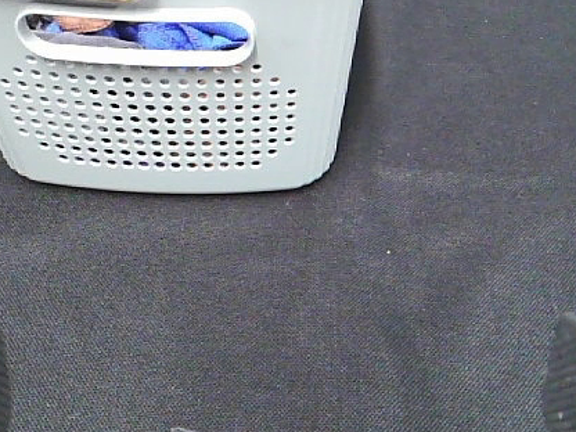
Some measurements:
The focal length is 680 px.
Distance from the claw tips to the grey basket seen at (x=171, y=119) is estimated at 306 mm.
